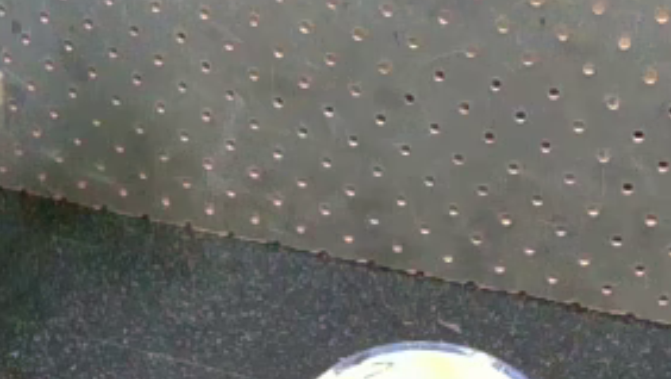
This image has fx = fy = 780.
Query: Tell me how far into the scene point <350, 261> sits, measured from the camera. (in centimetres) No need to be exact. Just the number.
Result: 40
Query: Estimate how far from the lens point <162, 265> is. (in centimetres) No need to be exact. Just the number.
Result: 40
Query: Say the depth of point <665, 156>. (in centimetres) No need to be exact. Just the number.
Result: 32
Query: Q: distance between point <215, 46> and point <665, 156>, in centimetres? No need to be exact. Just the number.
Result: 21
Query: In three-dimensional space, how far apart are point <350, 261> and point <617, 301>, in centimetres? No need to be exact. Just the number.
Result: 13
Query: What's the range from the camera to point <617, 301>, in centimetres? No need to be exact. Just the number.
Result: 36
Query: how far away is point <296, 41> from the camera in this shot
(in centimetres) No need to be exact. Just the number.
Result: 37
